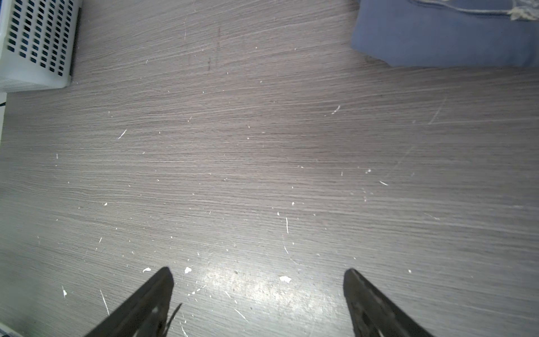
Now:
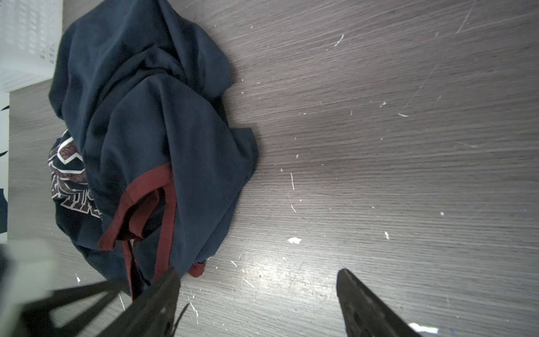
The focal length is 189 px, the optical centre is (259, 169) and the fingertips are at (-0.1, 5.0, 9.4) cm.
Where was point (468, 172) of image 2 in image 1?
[431, 239]
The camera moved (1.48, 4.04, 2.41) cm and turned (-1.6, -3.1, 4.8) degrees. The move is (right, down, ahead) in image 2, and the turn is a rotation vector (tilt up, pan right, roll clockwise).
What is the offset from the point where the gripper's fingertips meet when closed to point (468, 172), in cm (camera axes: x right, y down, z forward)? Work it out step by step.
Match in image 1: (431, 239)
Lens distortion: small, but non-square pixels can throw off triangulation
Depth ≈ 14.4 cm
Right of the camera = (x - centre x) * depth / focal length = (468 - 259) * 14.4 / 189 = 15.9 cm
Down from the camera = (y - centre y) * depth / focal length = (172 - 169) * 14.4 / 189 = 0.2 cm
Offset = (right, down, depth) - fingertips = (15.9, 0.2, 14.4) - (-0.1, 5.0, 9.4) = (16.0, -4.8, 5.0) cm
Is that point where the fingertips would close? no
